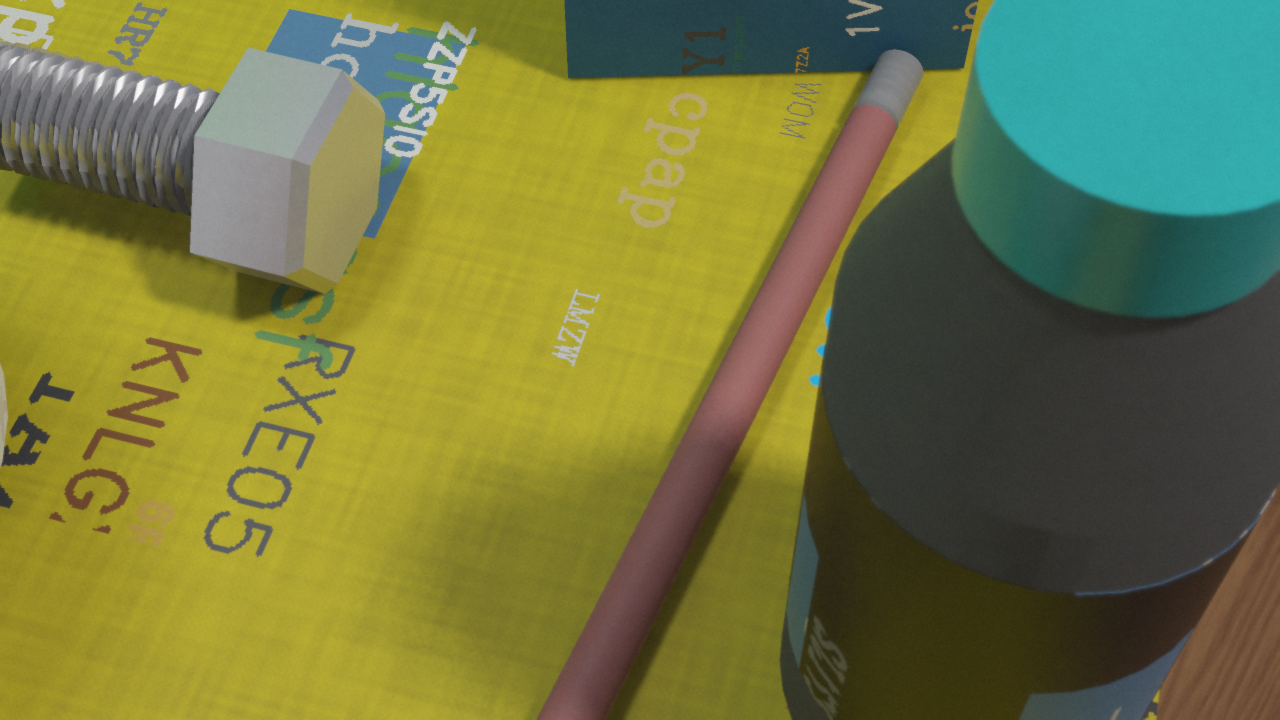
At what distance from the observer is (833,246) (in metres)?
0.265

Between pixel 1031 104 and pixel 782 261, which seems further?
pixel 782 261

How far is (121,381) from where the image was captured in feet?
0.847

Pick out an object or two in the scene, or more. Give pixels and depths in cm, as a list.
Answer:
- bolt [221,161]: 24.5 cm

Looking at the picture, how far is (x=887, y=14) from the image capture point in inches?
11.14

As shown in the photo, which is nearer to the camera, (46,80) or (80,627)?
(80,627)

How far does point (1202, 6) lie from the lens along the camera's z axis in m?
0.144

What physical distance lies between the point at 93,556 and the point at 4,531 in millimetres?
14

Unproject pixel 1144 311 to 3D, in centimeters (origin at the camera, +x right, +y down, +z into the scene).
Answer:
(4.1, -0.4, 14.1)

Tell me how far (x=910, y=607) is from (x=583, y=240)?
112 mm

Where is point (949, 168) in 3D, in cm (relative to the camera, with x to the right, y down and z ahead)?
(2.8, -1.7, 15.5)

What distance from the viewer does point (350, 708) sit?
22.9cm

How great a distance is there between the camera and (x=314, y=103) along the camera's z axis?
0.248m

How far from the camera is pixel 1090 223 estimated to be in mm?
135

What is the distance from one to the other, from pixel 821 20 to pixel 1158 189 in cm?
15.7

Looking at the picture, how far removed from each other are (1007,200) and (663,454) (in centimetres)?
11.7

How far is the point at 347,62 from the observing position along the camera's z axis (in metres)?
0.296

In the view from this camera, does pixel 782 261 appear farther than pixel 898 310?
Yes
